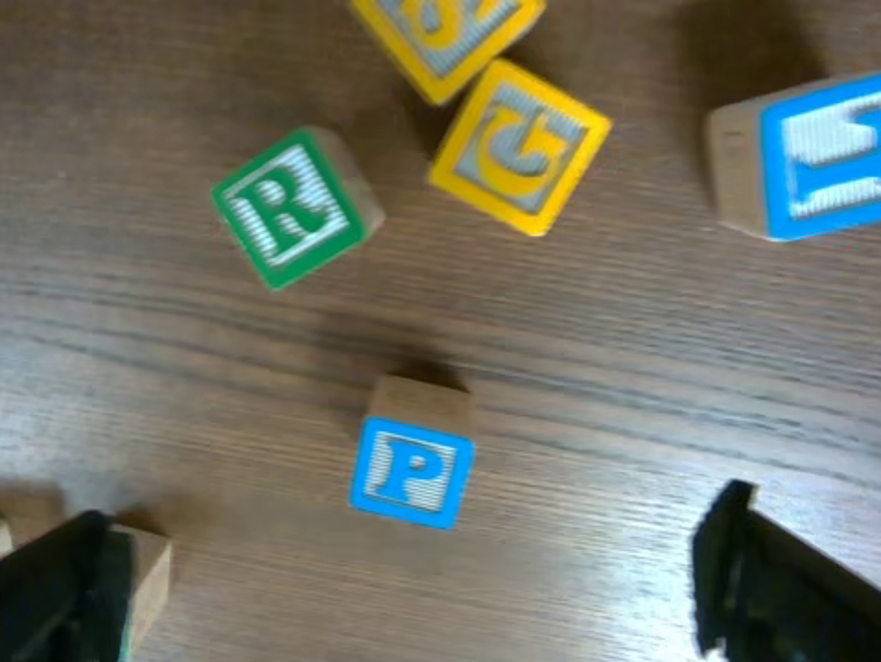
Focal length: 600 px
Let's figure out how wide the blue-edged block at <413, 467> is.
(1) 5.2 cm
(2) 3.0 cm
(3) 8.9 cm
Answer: 2
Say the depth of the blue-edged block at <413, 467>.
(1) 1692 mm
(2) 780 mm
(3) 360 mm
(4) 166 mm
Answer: 4
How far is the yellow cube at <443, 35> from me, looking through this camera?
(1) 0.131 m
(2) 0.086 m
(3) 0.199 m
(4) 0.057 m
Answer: 1
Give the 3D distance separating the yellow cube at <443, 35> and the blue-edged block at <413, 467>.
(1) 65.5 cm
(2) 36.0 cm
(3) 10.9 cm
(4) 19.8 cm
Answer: 3
